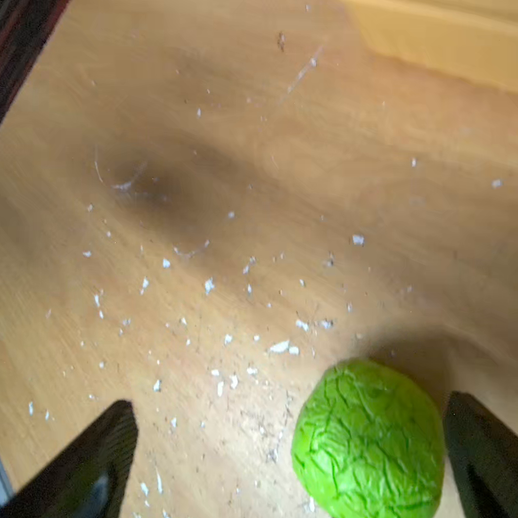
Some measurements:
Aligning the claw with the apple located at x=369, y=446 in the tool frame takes 1 inch to the right and 2 inches down.
